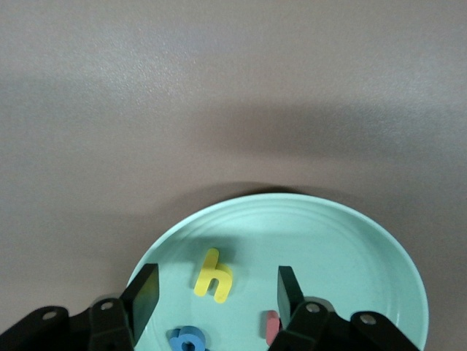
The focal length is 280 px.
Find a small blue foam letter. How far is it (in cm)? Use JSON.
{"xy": [188, 338], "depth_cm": 20.5}
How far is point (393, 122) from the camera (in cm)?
17.6
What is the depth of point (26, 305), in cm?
21.4
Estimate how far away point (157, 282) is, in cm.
15.6
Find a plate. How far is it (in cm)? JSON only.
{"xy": [347, 262], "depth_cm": 19.3}
